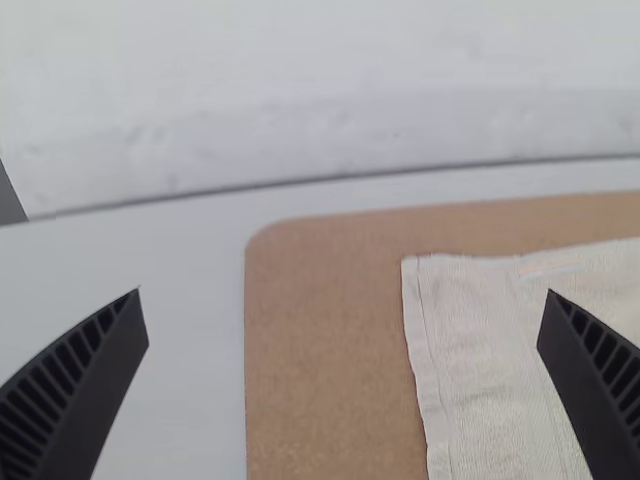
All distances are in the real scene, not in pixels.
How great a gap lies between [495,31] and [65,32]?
0.538 meters

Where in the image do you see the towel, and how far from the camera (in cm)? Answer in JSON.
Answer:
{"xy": [486, 366], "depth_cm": 35.7}

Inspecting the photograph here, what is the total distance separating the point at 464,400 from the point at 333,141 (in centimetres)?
47.7

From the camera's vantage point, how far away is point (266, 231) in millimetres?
474

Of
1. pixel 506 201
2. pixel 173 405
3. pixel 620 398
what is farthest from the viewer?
pixel 506 201

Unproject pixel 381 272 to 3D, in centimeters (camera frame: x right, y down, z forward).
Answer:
(4.6, 2.4, 42.9)

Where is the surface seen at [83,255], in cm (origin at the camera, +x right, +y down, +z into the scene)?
(-21.2, 1.2, 46.9)

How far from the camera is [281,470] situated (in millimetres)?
314

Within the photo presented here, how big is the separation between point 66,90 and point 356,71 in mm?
379

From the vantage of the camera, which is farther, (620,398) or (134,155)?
(134,155)

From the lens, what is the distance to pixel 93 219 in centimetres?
50.4

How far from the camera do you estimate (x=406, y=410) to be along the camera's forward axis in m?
0.339

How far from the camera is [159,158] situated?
2.452 ft

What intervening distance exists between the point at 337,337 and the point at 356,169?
1.429ft

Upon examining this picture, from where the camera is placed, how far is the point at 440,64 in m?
0.673

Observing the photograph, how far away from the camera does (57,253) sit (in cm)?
47.3

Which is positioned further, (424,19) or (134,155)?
(134,155)

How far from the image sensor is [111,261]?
1.511 feet
